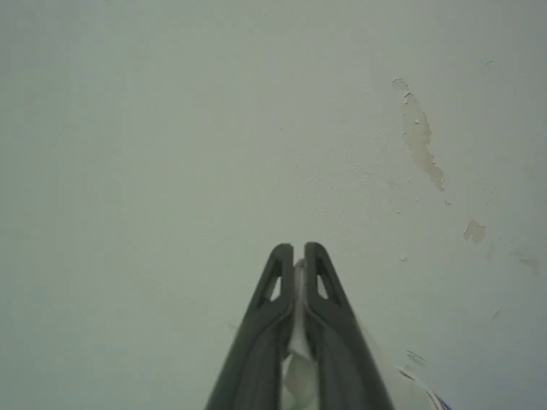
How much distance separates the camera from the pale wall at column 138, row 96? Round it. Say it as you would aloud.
twenty-four centimetres
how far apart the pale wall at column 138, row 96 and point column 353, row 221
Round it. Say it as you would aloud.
seventeen centimetres
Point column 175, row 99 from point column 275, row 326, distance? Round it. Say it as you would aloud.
twenty-one centimetres
